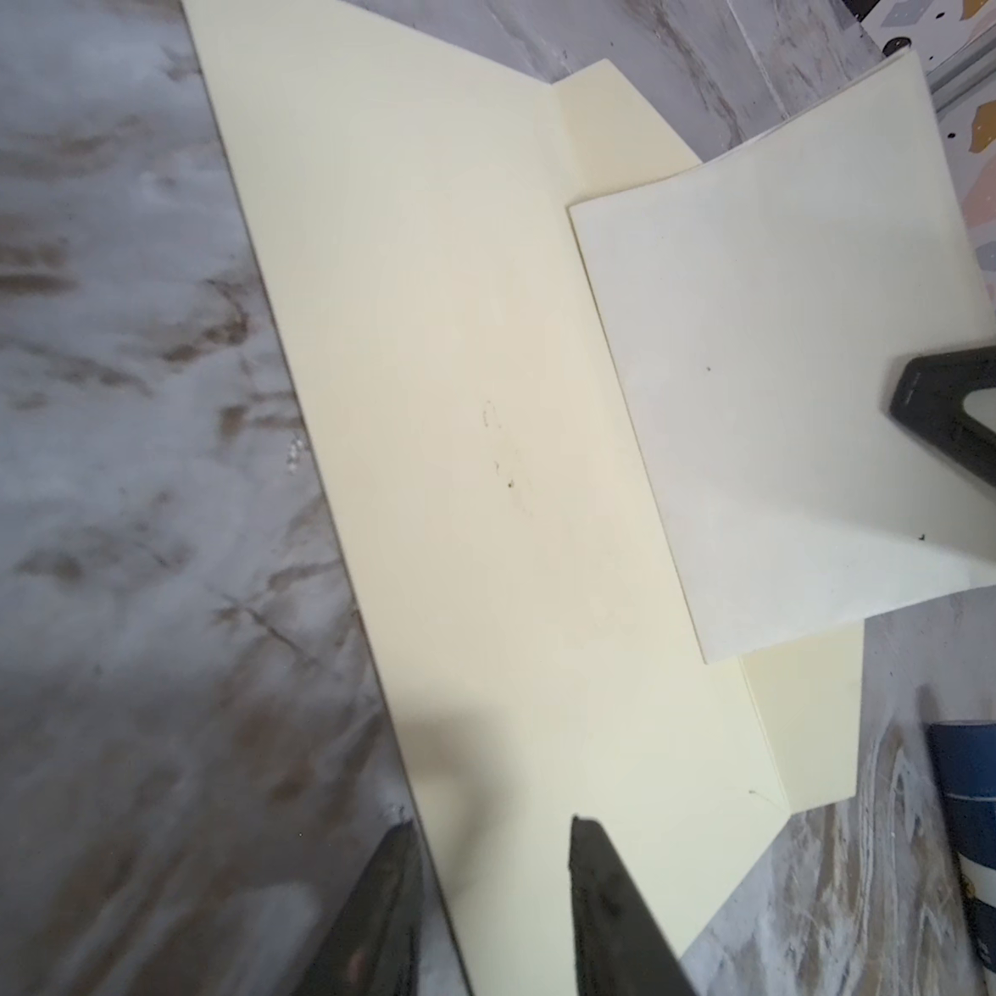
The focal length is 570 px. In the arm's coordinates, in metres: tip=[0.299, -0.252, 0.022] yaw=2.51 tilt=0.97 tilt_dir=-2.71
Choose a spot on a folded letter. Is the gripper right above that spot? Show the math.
Folded letter: at (776, 378)
Where the gripper would land: (452, 856)
Error right in the image ~ 0.085 m
Error up in the image ~ 0.109 m
Image right, in the arm's axes = (cos(yaw), sin(yaw)) = (cos(2.51), sin(2.51)) = (-0.807, 0.590)
Image up, in the arm's axes = (-sin(yaw), cos(yaw)) = (-0.590, -0.807)
Move = error right * image right + error up * image up = 0.085 * (-0.807, 0.590) + 0.109 * (-0.590, -0.807) = (-0.133, -0.038) m
Target = tip + move = (0.299, -0.252) + (-0.133, -0.038) = (0.166, -0.290) m
Distance to move = sqrt((-0.133)**2 + (-0.038)**2) = 0.138 m
Lined up (within 0.02 m)? 0.138 >= 0.02, so no
